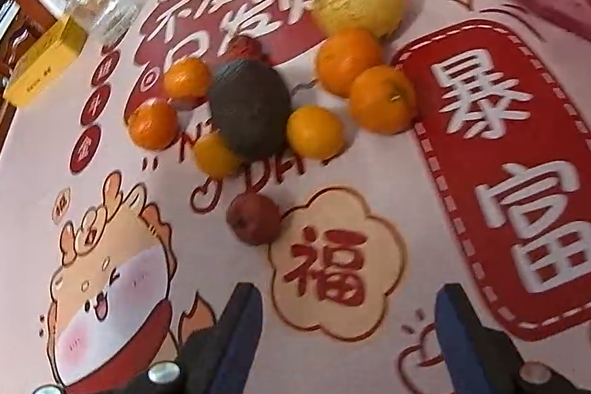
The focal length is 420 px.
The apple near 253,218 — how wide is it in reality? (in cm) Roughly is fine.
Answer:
About 3 cm
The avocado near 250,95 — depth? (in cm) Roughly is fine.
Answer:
About 25 cm
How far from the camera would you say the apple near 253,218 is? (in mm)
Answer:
About 230 mm
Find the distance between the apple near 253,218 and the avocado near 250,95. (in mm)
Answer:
About 76 mm
